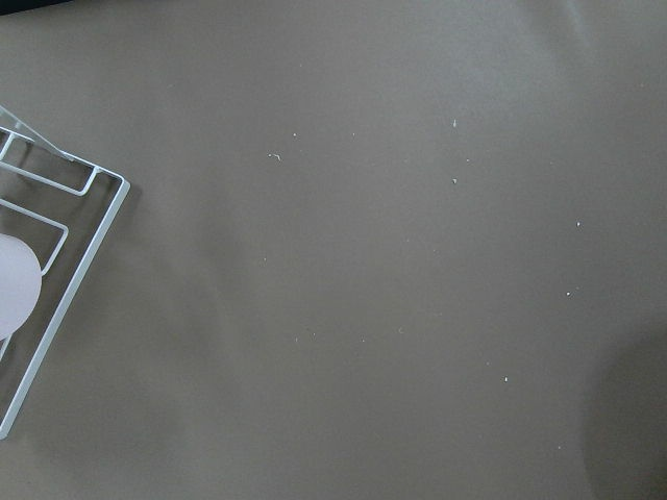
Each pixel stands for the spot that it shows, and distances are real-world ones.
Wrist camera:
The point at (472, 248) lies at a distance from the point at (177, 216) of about 10.1 inches.
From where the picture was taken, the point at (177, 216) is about 16.2 inches away.
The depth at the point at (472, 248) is 16.7 inches.
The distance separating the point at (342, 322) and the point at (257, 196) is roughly 5.1 inches.
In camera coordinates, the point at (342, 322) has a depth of 16.0 inches.
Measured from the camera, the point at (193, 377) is 15.3 inches away.
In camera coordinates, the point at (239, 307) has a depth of 15.8 inches.
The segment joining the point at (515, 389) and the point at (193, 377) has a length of 10.5 inches.
